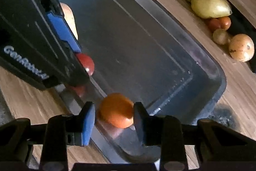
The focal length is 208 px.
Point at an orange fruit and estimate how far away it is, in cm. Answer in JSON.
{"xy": [117, 110], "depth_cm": 16.5}
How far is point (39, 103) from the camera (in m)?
0.178
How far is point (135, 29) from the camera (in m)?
0.272
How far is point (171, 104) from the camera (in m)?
0.219
